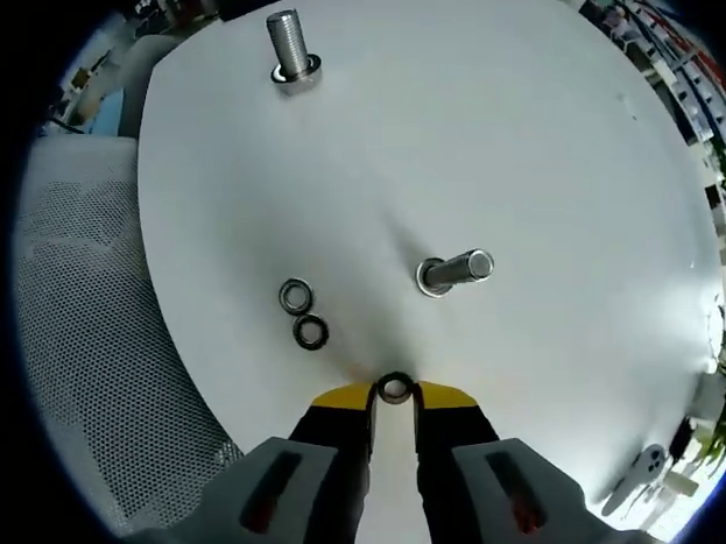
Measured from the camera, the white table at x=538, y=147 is 5.1 inches away.
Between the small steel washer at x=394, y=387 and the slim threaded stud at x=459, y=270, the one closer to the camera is the slim threaded stud.
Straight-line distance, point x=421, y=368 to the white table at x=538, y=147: 6.8 inches.
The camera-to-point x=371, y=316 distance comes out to 4.9 inches.
